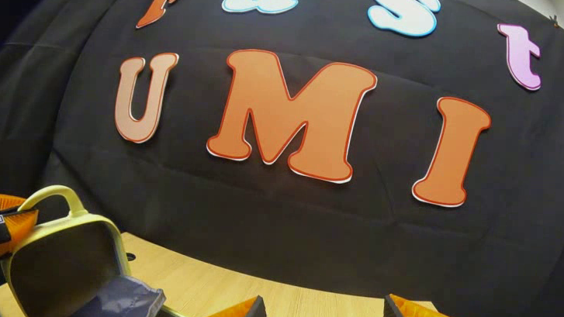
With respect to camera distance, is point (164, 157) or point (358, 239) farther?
point (164, 157)

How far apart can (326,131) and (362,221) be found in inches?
10.09

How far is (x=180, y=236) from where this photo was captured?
67.6 centimetres

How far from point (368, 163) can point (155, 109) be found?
0.593 metres

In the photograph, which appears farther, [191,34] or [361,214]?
[191,34]

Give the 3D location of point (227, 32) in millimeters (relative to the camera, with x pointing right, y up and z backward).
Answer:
(-161, 393, -593)

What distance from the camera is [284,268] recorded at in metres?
0.618

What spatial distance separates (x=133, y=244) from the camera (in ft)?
2.283

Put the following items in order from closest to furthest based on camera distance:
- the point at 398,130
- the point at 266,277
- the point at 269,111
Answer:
1. the point at 398,130
2. the point at 269,111
3. the point at 266,277

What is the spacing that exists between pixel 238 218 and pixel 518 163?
0.785m

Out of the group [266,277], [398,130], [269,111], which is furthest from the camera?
[266,277]

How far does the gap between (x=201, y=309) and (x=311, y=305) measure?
0.943 ft

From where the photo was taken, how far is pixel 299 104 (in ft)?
1.830

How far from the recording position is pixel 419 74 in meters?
0.498

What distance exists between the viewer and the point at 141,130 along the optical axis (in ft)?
2.153

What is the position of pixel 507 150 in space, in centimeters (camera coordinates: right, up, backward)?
(57.8, 4.9, -45.4)

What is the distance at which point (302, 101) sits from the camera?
21.88 inches

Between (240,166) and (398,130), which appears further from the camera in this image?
(240,166)

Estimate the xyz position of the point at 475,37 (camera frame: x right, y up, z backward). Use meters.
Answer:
(0.492, 0.406, -0.448)

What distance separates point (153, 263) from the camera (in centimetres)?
61.5

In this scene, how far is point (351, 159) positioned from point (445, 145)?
0.771ft

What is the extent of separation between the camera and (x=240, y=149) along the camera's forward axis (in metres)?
0.598

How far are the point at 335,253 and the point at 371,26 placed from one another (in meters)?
0.664
